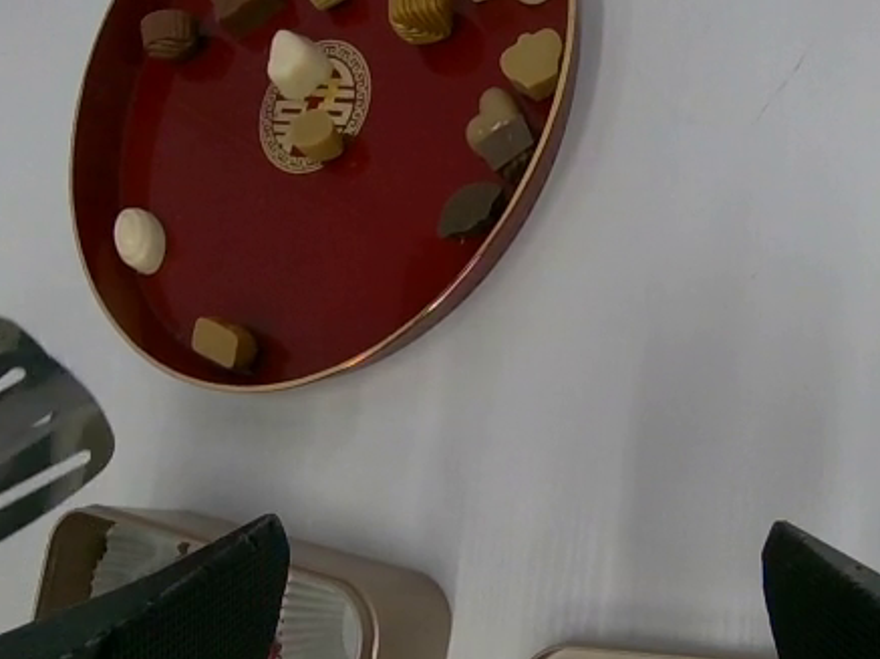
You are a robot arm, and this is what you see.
The real width of the tan chocolate located at 530,63 is roughly 0.026 m.
